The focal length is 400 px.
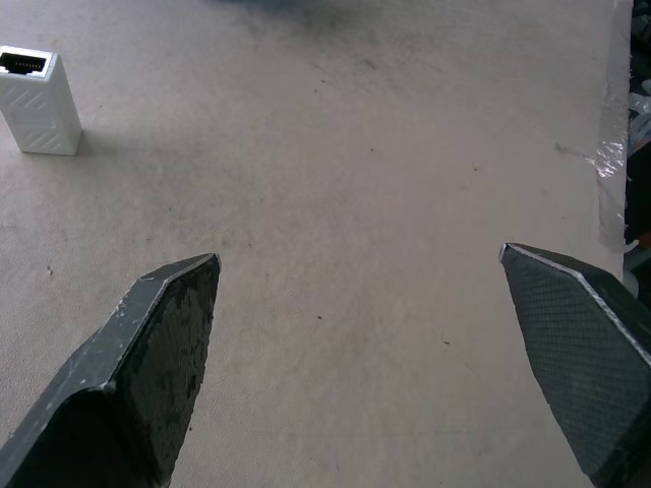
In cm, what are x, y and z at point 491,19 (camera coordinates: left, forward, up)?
(-13.9, 33.0, 18.8)

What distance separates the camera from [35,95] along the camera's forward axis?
0.15m

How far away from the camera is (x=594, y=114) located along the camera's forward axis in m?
0.28

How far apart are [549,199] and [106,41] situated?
25.6 cm

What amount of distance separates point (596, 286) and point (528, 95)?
254mm

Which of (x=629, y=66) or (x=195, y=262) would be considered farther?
(x=629, y=66)

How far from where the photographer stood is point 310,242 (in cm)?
17.6

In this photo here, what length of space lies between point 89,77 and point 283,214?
0.12m

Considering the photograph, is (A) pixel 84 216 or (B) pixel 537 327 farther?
(A) pixel 84 216

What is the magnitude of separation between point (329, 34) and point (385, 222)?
14.7cm

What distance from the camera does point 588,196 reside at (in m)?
0.23

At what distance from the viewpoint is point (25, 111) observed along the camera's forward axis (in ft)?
0.50

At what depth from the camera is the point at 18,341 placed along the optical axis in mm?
133

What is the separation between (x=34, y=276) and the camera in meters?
0.14

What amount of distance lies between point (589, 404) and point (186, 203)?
155mm

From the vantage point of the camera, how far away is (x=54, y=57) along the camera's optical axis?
150 mm

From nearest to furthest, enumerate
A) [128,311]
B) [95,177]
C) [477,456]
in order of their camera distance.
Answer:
[128,311] → [477,456] → [95,177]

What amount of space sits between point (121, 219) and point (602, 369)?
0.17 m

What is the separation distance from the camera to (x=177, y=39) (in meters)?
0.23

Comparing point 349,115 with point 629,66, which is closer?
point 349,115

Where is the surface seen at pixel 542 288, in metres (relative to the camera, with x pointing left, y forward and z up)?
(-0.045, 0.082, -0.009)

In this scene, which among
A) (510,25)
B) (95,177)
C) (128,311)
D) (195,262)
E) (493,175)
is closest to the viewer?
(128,311)

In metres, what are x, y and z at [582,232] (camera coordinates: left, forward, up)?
(-0.139, 0.214, 0.007)
